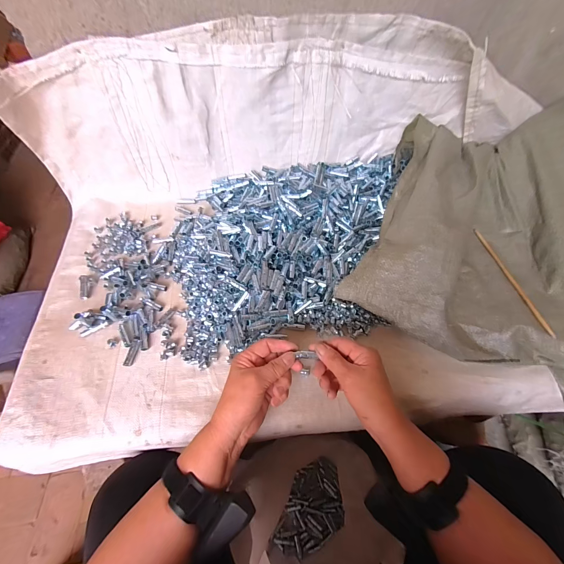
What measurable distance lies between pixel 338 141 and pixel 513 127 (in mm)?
367

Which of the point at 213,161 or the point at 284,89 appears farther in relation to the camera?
the point at 213,161

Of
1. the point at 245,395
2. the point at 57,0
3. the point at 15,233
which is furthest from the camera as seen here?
the point at 15,233

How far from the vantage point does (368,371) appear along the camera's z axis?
32.6cm

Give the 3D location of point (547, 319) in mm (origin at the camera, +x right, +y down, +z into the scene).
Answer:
(423, 60, 427)

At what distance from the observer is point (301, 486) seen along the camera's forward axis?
72.6cm

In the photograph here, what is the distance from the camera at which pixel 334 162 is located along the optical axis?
635 millimetres

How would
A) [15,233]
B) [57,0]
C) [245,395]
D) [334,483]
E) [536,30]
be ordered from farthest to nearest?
1. [15,233]
2. [334,483]
3. [536,30]
4. [57,0]
5. [245,395]

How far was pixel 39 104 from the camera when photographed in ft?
1.64

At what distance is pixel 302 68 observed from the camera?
0.48 metres

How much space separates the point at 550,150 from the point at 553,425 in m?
0.58

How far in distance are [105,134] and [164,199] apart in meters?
0.16

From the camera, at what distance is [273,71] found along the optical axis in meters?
0.47

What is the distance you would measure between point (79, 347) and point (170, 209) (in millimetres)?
340

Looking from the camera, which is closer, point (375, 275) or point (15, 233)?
point (375, 275)

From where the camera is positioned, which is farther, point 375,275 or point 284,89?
point 284,89

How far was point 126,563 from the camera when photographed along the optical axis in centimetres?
26.5

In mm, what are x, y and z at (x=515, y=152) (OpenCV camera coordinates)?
(464, -256, 537)

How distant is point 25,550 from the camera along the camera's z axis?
27.57 inches

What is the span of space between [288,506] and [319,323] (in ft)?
1.88

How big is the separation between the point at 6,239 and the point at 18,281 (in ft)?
0.83

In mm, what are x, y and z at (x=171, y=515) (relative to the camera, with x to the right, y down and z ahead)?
(-116, 246, 285)

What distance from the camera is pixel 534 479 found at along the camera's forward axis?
35.5 centimetres
